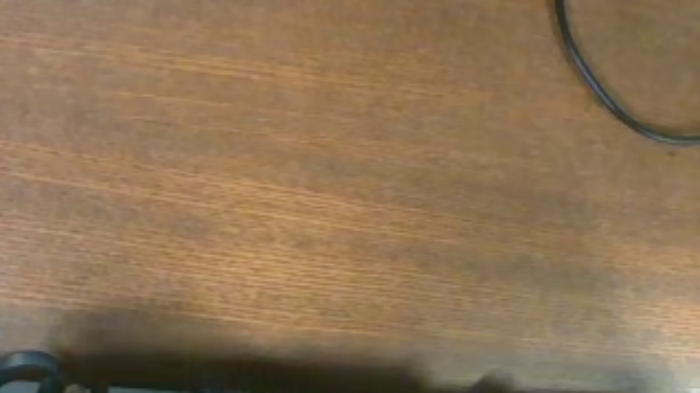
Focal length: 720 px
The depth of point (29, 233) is 34.5 cm.
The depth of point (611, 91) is 37.5 cm.
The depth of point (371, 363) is 35.3 cm.
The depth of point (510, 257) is 36.3 cm.
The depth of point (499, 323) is 36.0 cm.
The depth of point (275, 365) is 34.9 cm.
